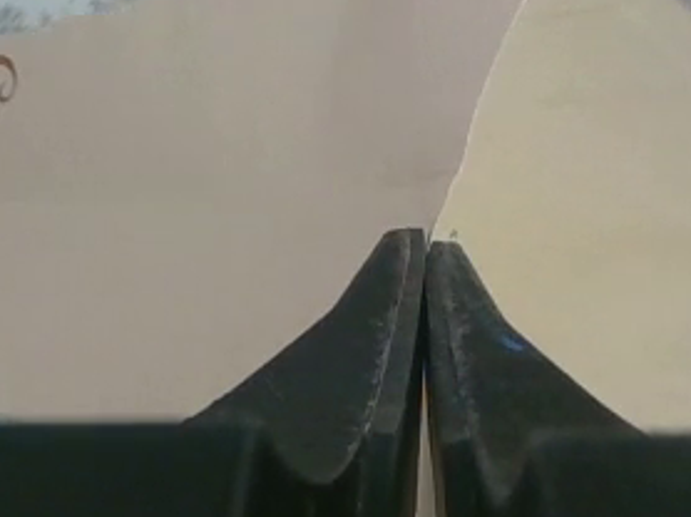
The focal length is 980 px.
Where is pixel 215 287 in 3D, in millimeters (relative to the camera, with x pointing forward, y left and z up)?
(179, 23, -5)

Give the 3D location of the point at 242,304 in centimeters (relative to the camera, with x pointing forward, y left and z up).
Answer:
(17.4, 1.8, -0.8)

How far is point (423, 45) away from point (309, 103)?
0.025m

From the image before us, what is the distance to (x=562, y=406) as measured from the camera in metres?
0.084

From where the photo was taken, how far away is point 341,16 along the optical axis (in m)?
0.192

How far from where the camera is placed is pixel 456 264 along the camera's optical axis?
12.9 centimetres

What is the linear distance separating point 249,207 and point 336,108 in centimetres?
2.5

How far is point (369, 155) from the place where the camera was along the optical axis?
6.86 inches

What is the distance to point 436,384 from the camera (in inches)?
3.68

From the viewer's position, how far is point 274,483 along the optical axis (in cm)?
3.8

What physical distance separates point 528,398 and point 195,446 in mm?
56

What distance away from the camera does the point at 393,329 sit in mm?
105

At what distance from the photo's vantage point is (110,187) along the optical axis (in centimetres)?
20.4

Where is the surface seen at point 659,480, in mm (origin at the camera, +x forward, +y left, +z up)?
(33, -11, -7)

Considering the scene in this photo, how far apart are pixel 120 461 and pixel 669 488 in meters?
0.018

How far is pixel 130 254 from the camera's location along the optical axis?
7.63 inches
